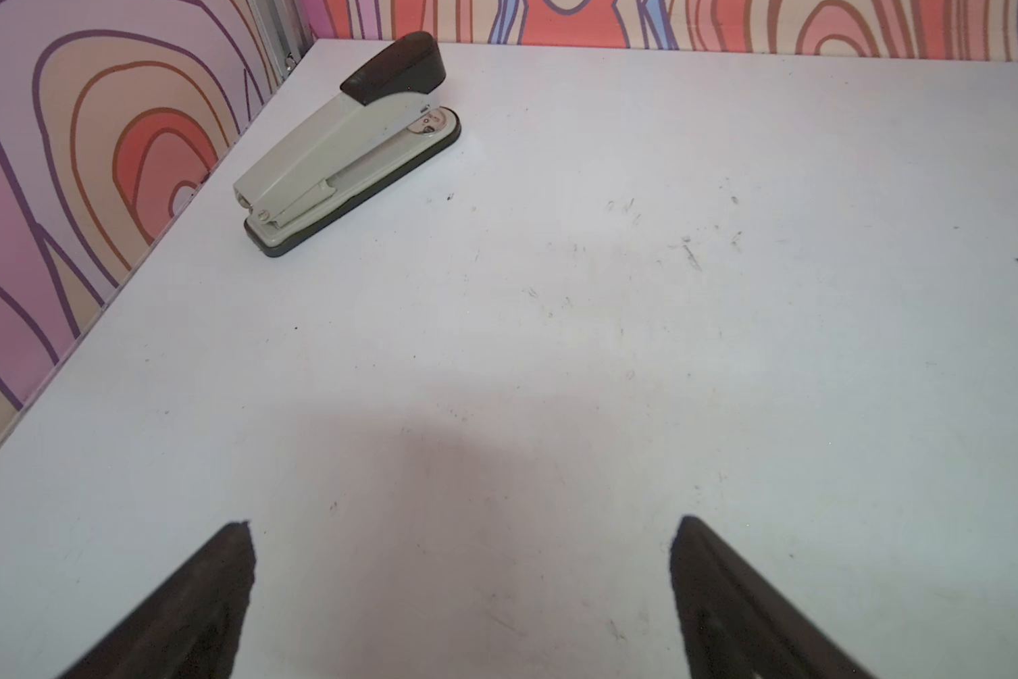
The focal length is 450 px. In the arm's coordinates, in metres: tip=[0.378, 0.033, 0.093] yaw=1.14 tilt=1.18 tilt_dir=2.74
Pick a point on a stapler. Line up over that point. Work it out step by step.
Stapler: pixel (382, 127)
Spot straight below the gripper: (463, 618)
Gap right in the picture ≈ -0.040 m
Gap up in the picture ≈ 0.227 m
Picture right, in the arm's axes = (cos(yaw), sin(yaw)) = (cos(1.14), sin(1.14)) = (0.418, 0.909)
Picture up, in the arm's axes = (-sin(yaw), cos(yaw)) = (-0.909, 0.418)
Move = gap right × picture right + gap up × picture up = -0.040 × (0.418, 0.909) + 0.227 × (-0.909, 0.418) = (-0.223, 0.059) m
Target = tip + move = (0.378, 0.033) + (-0.223, 0.059) = (0.155, 0.092) m
Distance to move = √((-0.223)² + 0.059²) = 0.231 m
Already lined up (within 0.02 m)? 0.231 ≥ 0.02, so no
